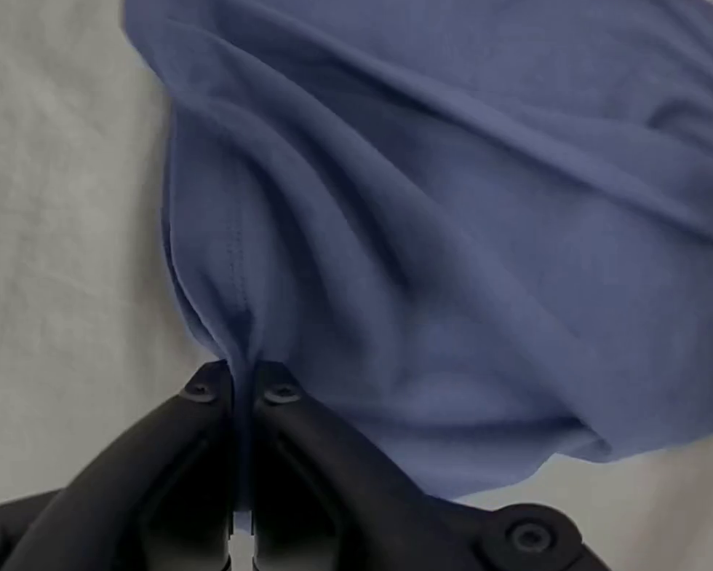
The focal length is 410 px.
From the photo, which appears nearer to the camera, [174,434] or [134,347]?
[174,434]

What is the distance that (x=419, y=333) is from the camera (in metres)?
0.140

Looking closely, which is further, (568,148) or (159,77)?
(568,148)

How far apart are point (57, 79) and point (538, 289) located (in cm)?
20.8

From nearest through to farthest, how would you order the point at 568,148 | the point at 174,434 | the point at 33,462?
the point at 174,434, the point at 33,462, the point at 568,148

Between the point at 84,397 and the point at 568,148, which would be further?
the point at 568,148

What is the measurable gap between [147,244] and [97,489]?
0.088m

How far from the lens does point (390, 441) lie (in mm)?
136

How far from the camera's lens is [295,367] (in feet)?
0.423

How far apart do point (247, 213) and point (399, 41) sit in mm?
95

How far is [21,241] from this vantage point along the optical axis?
11.2 centimetres

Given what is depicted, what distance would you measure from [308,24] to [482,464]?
7.06 inches

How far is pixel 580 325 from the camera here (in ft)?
0.516

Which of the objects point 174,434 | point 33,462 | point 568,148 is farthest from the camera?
point 568,148

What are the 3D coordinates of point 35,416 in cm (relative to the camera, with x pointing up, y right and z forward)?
(-5.3, -10.4, 11.0)

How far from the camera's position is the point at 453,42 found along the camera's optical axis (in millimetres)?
153

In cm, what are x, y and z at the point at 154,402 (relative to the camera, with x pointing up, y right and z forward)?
(-4.1, -6.2, 12.1)

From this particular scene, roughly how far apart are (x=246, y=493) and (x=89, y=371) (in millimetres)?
67

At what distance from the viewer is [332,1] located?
0.470ft

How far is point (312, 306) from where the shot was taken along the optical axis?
0.431 feet

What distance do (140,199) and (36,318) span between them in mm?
57

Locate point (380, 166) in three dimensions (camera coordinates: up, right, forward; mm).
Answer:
(39, 9, 136)

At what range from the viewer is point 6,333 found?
109mm
